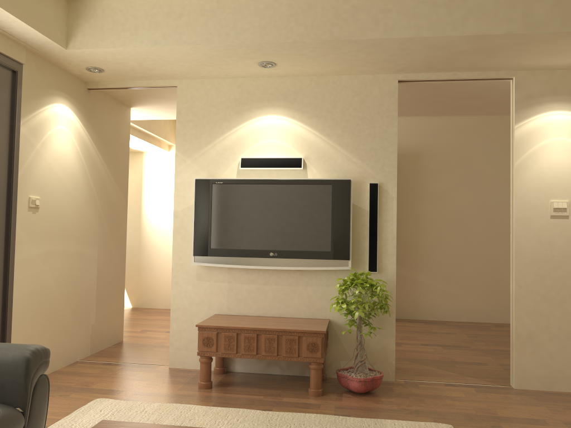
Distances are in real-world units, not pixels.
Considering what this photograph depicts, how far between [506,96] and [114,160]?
4.02 m

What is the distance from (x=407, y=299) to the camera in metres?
7.28

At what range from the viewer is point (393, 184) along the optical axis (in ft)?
13.8

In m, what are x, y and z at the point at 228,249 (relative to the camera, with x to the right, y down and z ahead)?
(-0.49, 0.30, 4.25)

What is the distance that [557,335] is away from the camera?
3.96 meters

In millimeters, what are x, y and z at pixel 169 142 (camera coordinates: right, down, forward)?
(-1803, -1108, 7707)

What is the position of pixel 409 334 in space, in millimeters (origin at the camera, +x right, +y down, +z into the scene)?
(1537, 1496, 6127)

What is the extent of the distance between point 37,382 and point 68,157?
251cm

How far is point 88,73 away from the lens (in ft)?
14.4

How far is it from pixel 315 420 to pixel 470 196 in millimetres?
4984

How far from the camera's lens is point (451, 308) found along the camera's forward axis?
7.19 meters

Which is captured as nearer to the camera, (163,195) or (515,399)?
(515,399)

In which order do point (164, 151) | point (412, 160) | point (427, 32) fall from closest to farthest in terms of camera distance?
point (427, 32) → point (412, 160) → point (164, 151)

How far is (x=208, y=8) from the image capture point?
367 centimetres

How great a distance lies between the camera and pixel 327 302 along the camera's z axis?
4229mm

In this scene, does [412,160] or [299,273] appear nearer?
[299,273]

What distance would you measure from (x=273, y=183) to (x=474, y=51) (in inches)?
73.6

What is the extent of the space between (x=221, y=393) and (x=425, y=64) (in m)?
3.04

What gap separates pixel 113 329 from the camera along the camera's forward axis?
525 centimetres

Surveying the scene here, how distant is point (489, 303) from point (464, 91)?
367 centimetres

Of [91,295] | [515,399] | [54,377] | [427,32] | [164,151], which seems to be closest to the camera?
[427,32]

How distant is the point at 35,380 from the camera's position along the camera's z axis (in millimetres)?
2336

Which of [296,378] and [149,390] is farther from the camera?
[296,378]
